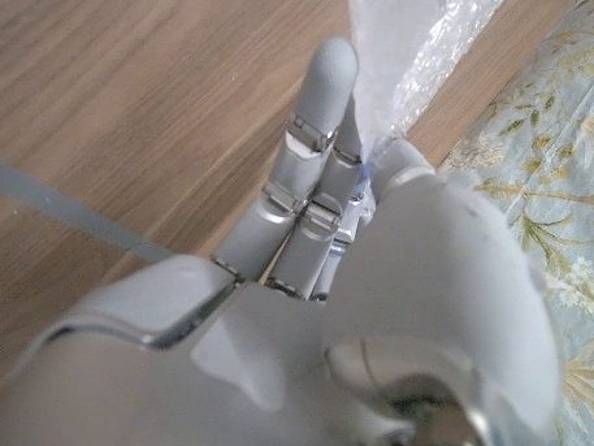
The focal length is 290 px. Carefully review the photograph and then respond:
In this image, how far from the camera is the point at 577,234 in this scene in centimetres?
37.5

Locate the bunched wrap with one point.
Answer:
[428,42]

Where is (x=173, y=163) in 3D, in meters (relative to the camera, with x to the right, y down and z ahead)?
(-0.111, -0.051, 0.298)

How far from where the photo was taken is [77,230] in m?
0.284

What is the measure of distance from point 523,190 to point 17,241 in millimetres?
638

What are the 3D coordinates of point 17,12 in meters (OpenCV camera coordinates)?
(-0.163, -0.117, 0.213)

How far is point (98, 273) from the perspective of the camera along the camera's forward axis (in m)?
0.309

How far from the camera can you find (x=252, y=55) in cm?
29.1

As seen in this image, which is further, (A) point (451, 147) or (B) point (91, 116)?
(A) point (451, 147)

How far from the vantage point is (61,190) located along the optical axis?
26.5 centimetres

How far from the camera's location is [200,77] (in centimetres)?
27.7

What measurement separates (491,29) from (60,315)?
71.0cm

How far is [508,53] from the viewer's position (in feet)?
1.771

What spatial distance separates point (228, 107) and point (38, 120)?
0.437ft

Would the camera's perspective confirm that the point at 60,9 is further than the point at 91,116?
No

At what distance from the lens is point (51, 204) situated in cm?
26.6

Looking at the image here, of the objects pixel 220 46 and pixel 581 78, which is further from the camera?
pixel 581 78

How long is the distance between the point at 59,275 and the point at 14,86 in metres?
0.142
